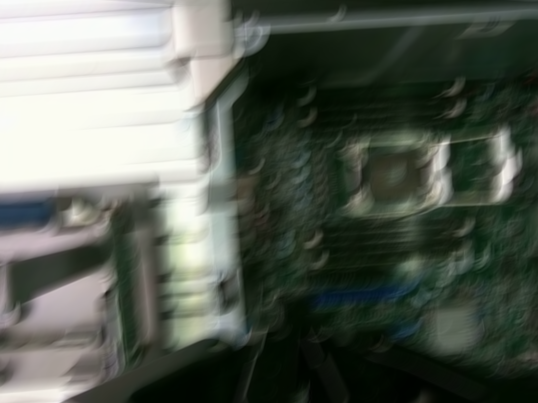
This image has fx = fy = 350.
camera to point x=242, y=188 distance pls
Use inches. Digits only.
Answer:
12.7
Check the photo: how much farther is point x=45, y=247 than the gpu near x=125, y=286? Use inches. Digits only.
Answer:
2.1
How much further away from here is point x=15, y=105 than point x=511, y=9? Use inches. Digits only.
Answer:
6.7
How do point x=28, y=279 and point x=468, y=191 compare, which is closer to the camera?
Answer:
point x=28, y=279
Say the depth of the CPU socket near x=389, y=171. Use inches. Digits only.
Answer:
13.8
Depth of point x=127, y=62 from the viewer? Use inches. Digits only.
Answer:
14.6
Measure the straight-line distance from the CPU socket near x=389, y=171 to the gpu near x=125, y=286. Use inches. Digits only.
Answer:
10.7
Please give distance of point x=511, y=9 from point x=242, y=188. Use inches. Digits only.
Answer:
9.0
